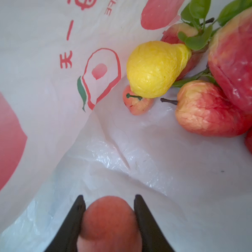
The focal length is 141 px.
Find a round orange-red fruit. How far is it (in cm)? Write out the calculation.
Location: (109, 222)
Endpoints: (82, 224), (137, 224)
Size in the image = 137 − 82 = 55 px
Actual size ≈ 2.9 cm
Distance from the camera = focal length × actual size / size in the image = 141 × 2.9 / 55 = 7.4 cm
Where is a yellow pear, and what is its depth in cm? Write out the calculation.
Location: (154, 70)
Endpoints: (134, 49), (174, 81)
Size in the image = √((174 − 134)² + (81 − 49)²) = 51 px
Actual size ≈ 5.4 cm
Distance from the camera = focal length × actual size / size in the image = 141 × 5.4 / 51 = 14.9 cm
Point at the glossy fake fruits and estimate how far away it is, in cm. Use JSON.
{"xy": [209, 109], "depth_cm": 12.8}
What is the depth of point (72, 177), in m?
0.219
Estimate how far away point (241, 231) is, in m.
0.130
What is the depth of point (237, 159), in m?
0.145
